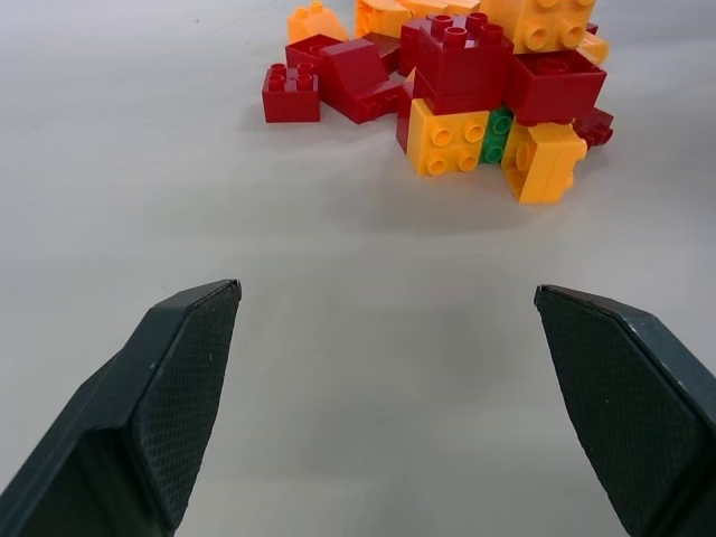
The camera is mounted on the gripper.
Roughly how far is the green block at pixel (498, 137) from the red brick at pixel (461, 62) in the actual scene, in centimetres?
About 4.1 cm, straight-line.
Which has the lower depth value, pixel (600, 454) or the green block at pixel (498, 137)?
It's pixel (600, 454).
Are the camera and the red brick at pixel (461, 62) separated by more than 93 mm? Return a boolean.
true
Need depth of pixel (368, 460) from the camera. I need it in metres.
Approximately 0.118 m.
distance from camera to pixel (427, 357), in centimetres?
Somewhere near 13.8 cm.
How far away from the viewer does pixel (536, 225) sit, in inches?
Somewhere near 7.4 in.
